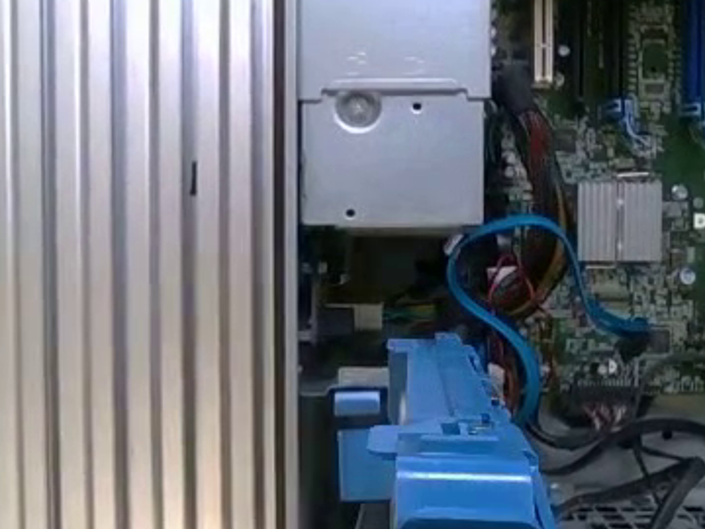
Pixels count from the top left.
Query: How far are the surface at (331, 508) and the surface at (469, 512) from each other? In cm, please. No need to be exact. Format: JSON
Result: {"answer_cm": 19}
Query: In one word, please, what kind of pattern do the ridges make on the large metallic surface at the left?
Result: Stripes
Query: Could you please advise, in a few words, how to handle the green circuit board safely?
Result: Hold its edges, avoiding static
Query: What is the true 3D distance from the spot at (392, 49) to the surface at (324, 400)? In cm, please. No need to be exact. Format: JSON
Result: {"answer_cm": 12}
Query: Which of these two is further from the camera: the surface at (331, 508), the surface at (672, 243)? Format: JSON
Result: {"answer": "surface at (672, 243)"}
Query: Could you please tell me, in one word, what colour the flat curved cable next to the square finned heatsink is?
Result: Blue
Query: is the spot at (392, 49) closer than 50 cm to the camera
Format: JSON
Result: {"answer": true}
